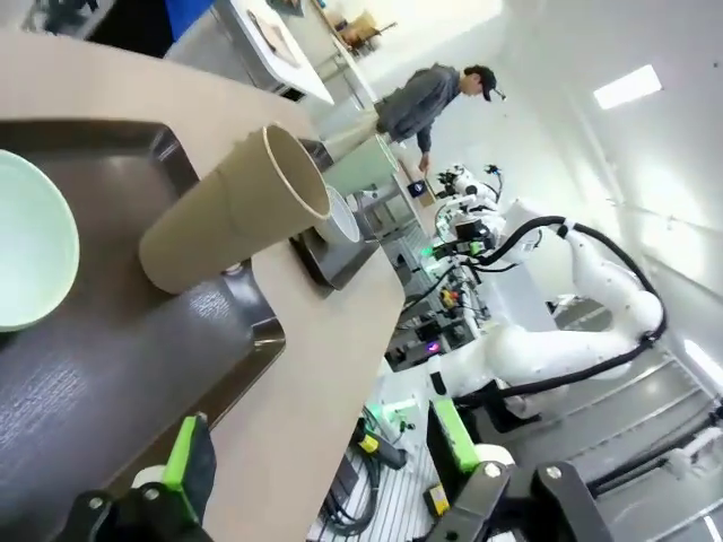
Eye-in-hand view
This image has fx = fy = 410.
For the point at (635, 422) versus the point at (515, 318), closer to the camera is the point at (515, 318).
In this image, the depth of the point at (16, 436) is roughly 0.17 m.
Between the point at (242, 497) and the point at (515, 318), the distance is 2.40 m.
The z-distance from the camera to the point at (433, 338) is 2.81 m.
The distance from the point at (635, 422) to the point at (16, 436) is 4.37 m.
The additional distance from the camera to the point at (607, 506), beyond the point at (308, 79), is 1.20 m.
